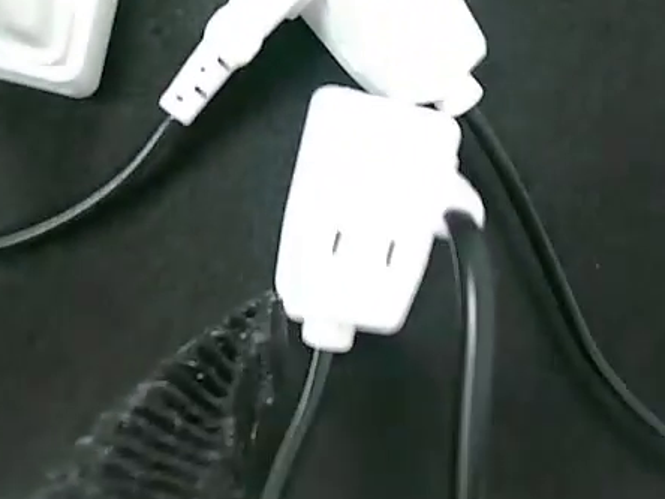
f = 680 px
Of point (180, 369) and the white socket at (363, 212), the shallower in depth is point (180, 369).
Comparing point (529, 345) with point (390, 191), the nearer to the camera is point (390, 191).
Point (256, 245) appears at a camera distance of one hundred fifty-three millimetres.
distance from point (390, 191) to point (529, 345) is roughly sixty-two millimetres
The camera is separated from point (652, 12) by one hundred sixty-eight millimetres.
